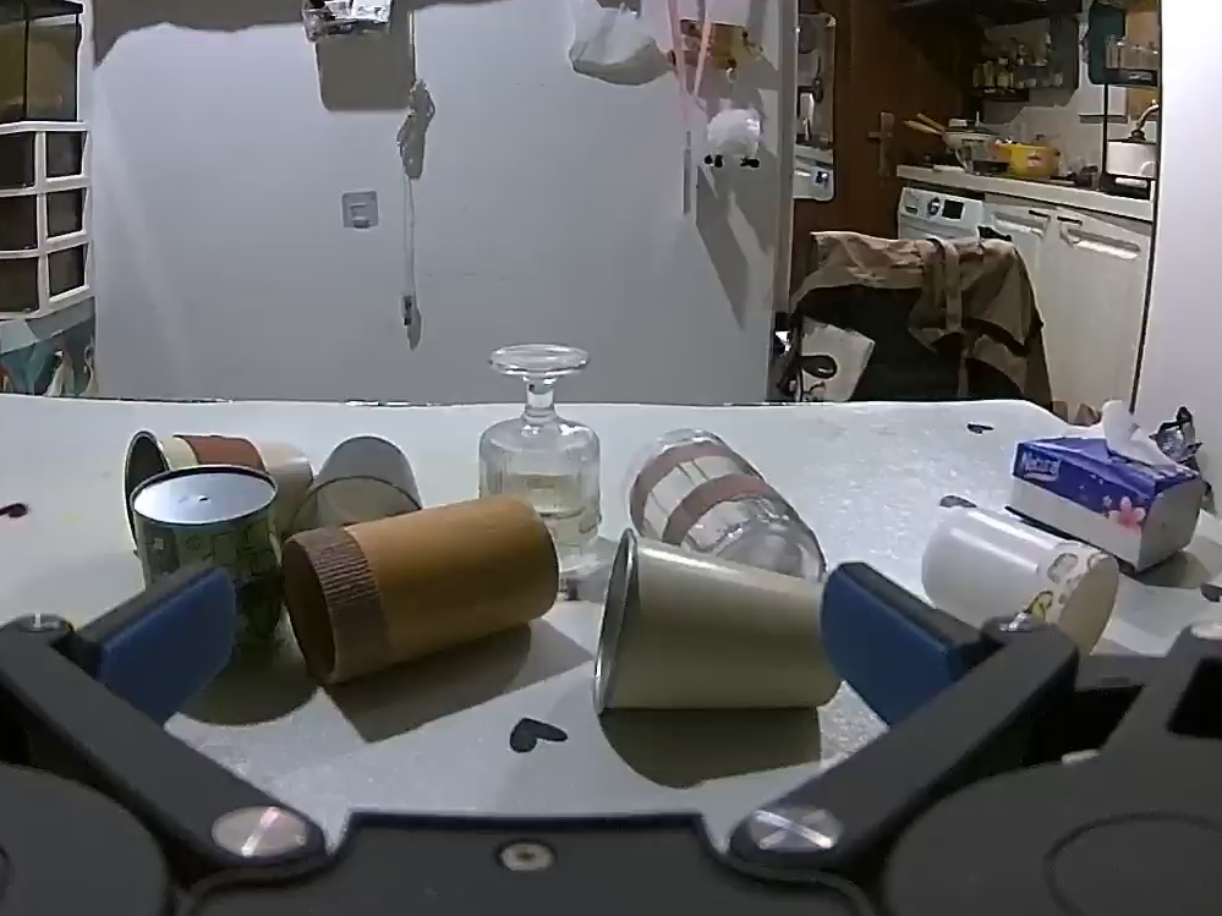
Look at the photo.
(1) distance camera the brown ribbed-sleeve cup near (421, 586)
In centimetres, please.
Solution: I'd estimate 39.3 cm.
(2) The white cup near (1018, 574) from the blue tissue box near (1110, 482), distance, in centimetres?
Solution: I get 15.2 cm.
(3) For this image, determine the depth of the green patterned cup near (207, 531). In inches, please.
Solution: Around 15.1 in.
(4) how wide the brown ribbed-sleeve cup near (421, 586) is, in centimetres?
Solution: That'd be about 6.8 cm.
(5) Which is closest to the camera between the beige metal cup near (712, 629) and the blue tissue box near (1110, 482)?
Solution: The nearer one is the beige metal cup.
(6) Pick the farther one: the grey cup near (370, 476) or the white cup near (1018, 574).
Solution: The grey cup, by depth.
